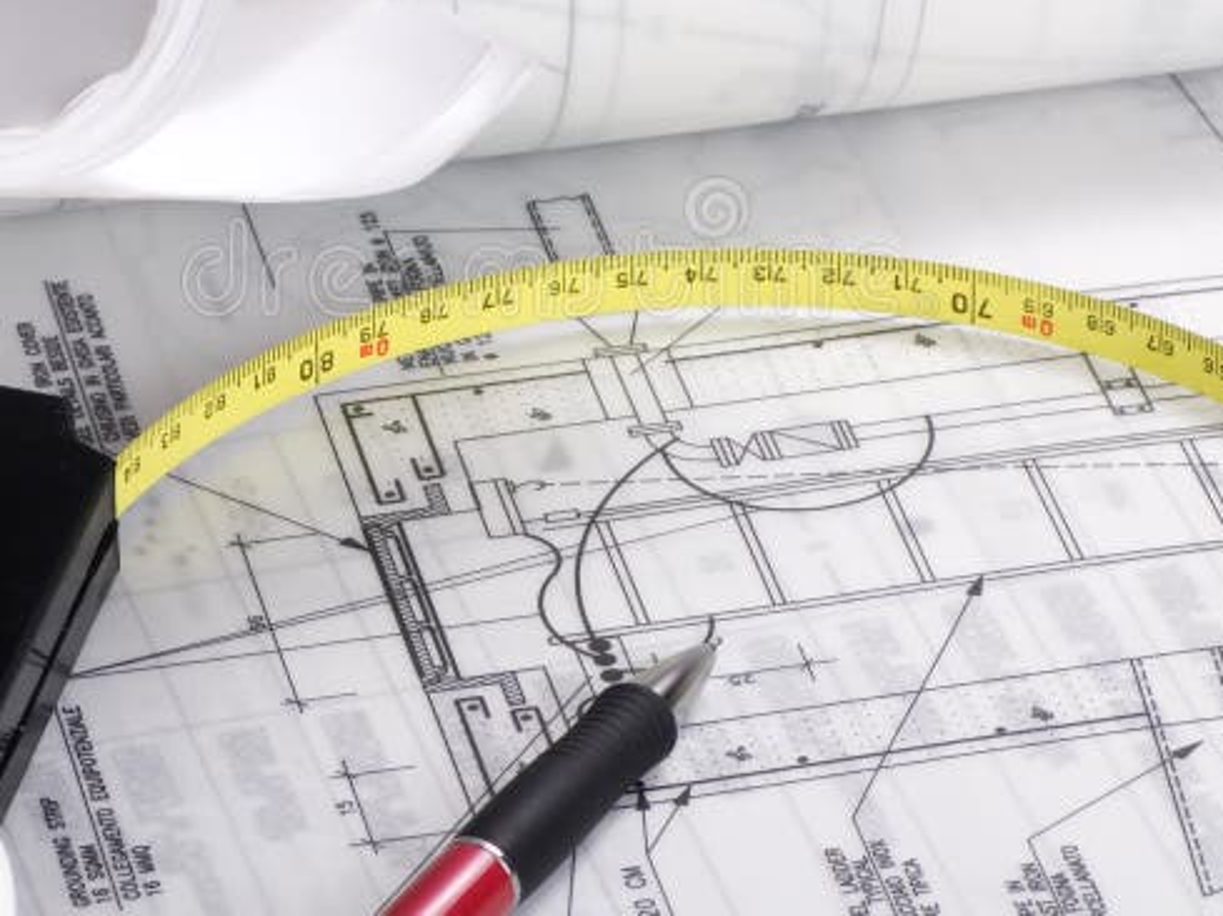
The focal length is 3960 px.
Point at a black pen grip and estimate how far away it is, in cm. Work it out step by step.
Location: (576, 782)
Opposite edges: (503, 854), (664, 699)
Size in pixels = sqrt((664 - 503)^2 + (854 - 699)^2) = 223 px
Real size ≈ 2.8 cm
Distance = focal length * real size / size in pixels = 3960 * 2.8 / 223 = 49.7 cm
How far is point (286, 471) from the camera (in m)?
0.565
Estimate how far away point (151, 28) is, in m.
0.526
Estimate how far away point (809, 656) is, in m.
0.539
